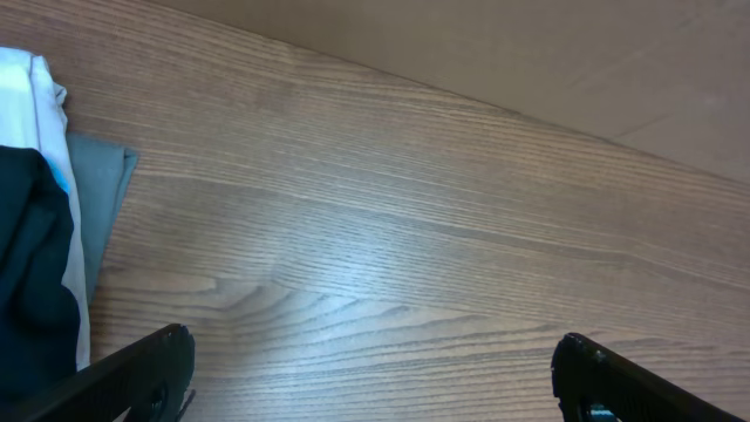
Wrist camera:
Relative to my gripper, is the plain brown board at column 626, row 70 on the left or the right?
Right
Relative to my gripper, is the dark fabric at column 40, row 320 on the left or the right?
Left
What is the remaining forward travel for the fingers to reach the plain brown board at column 626, row 70? (Unit: cm)
Approximately 32.7cm
In the picture from the camera on the wrist, what's the up/down difference between the plain brown board at column 626, row 70 and the gripper's direction line? (Unit: cm)
Up 3.3cm
